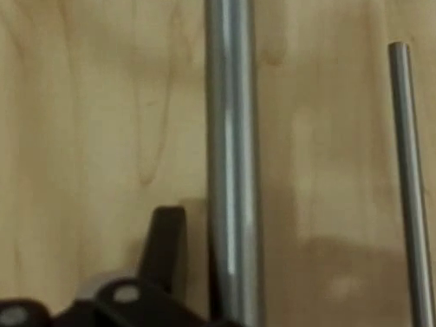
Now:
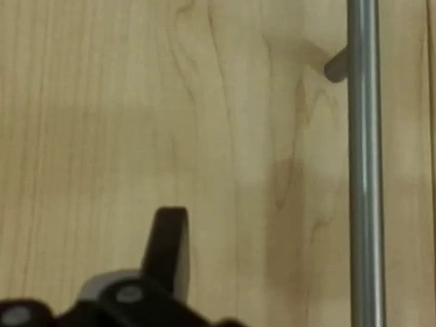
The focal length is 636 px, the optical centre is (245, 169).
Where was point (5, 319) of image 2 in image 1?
on the gripper
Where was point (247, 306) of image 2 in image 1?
hidden
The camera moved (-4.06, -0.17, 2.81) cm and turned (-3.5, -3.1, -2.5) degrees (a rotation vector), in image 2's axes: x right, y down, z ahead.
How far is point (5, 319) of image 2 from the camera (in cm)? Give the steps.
Match in image 1: it moves with the camera, so can't triangulate
Depth ~ 10.4 cm
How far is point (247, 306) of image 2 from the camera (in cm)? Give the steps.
Match in image 1: hidden, so can't triangulate
Depth ~ 22.9 cm
